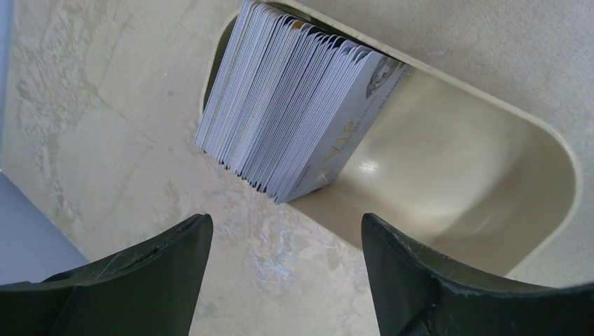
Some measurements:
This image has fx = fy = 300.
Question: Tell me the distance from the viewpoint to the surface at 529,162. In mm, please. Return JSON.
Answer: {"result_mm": 160}

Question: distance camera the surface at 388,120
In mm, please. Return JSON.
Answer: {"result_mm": 180}

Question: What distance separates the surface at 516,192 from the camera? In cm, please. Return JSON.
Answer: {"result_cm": 16.7}

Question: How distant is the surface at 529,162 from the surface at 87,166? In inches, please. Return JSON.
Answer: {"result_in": 15.1}

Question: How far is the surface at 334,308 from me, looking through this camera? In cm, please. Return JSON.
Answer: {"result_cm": 24.7}

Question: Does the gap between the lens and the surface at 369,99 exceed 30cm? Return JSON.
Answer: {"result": false}

